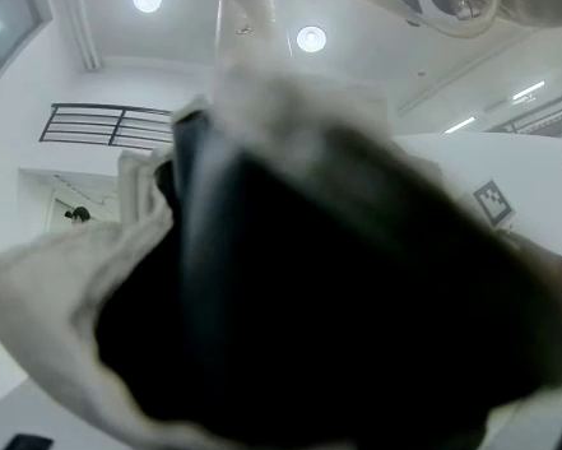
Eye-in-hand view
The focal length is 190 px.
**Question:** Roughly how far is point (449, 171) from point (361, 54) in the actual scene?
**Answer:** Approx. 326 centimeters

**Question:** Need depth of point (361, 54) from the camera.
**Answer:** Approx. 307 centimeters

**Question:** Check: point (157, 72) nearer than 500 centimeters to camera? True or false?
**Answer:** True

